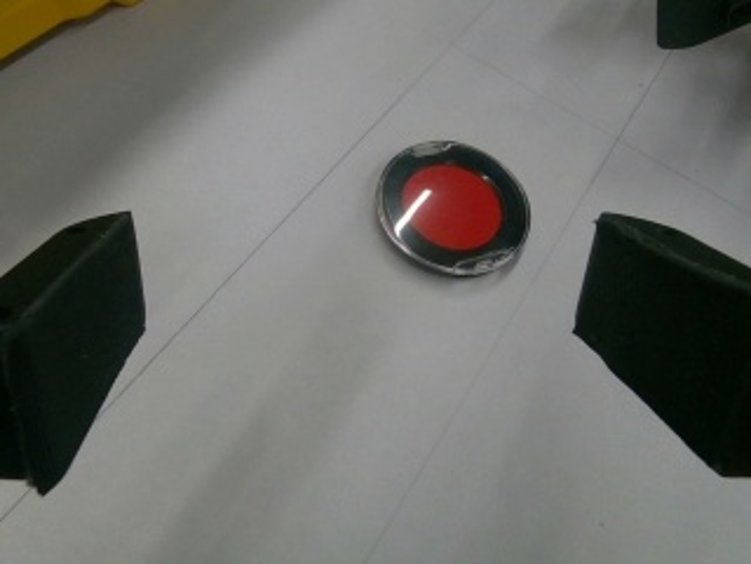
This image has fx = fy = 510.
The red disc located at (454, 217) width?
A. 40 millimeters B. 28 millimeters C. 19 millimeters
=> A. 40 millimeters
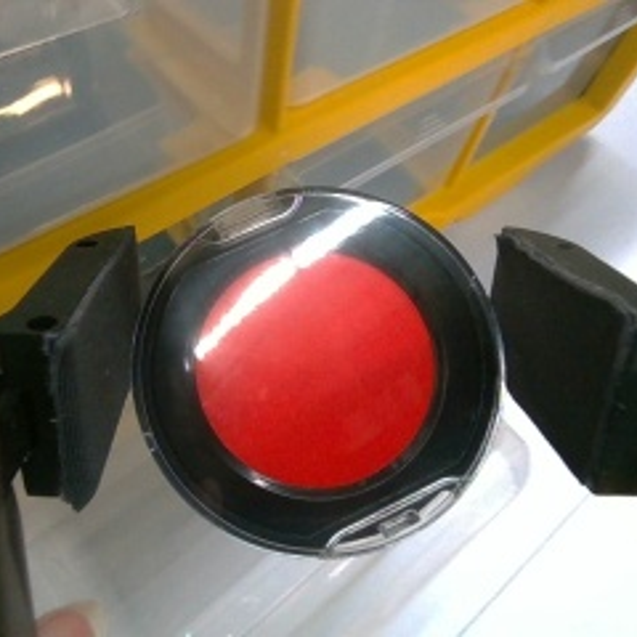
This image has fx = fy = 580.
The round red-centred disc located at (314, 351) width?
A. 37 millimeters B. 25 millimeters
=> A. 37 millimeters
